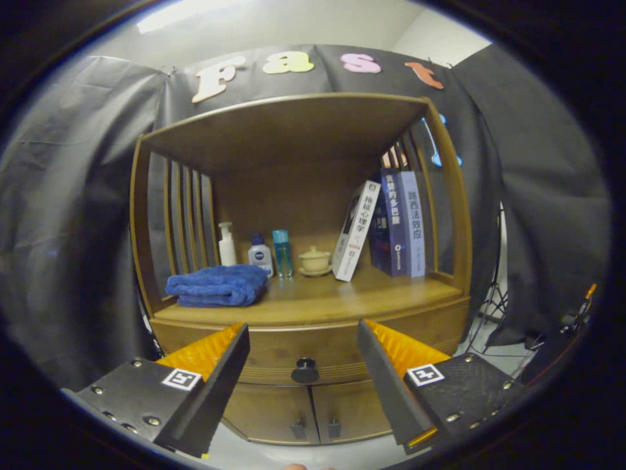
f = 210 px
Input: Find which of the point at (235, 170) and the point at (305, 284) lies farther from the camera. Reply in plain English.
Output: I'd go with the point at (235, 170).
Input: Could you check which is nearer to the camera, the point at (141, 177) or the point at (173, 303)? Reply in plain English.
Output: It's the point at (141, 177).
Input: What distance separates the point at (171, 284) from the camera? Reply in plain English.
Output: Somewhere near 32.5 centimeters.
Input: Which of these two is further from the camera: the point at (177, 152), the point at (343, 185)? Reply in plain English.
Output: The point at (343, 185) is further.
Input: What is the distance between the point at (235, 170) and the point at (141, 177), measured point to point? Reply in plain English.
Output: Around 36.1 centimeters.
